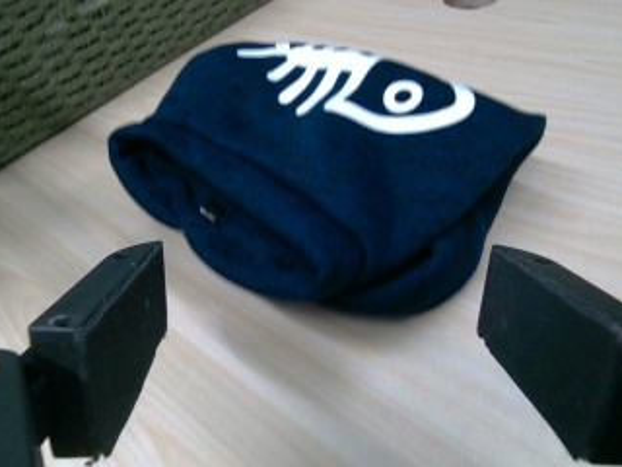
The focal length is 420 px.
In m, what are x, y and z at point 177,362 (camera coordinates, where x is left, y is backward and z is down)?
(0.063, -0.195, 0.061)

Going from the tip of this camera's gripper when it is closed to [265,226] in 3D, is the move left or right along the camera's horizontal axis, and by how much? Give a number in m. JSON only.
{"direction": "left", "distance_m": 0.022}

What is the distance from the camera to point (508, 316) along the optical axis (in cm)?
8.1

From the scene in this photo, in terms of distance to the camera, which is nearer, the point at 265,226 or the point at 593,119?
the point at 265,226

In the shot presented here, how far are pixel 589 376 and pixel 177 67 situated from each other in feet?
1.376

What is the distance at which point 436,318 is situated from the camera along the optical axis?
196 mm

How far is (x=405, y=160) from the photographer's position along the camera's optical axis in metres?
0.207

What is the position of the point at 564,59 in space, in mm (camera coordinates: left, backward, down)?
(-187, -324, -129)

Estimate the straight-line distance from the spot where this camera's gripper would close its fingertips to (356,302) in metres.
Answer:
0.077

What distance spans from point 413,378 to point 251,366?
70 millimetres

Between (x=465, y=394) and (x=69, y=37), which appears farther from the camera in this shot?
(x=69, y=37)

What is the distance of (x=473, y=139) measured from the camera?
20.5 centimetres

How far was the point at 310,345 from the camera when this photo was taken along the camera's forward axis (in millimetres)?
194

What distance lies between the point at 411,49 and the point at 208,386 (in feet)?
1.030

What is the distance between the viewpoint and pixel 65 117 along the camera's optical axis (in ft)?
1.137

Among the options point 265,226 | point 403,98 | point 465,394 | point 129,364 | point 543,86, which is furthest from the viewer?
point 543,86

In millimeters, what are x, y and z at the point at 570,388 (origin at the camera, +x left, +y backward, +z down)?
(-40, -68, 24)

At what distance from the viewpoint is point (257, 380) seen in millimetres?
186

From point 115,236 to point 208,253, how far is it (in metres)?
0.106

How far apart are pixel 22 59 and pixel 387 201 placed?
30.4 centimetres

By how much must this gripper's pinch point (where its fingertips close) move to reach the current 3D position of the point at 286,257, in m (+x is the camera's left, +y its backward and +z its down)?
(0.011, -0.065, 0.004)

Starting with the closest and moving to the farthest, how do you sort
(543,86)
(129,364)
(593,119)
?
(129,364) → (593,119) → (543,86)

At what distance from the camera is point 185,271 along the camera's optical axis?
232 millimetres

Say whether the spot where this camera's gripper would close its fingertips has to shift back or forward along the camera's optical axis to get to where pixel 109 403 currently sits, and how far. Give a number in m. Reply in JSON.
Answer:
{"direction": "back", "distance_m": 0.044}

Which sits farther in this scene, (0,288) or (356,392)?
(0,288)

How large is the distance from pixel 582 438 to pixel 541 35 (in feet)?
1.218

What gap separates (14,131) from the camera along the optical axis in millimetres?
319
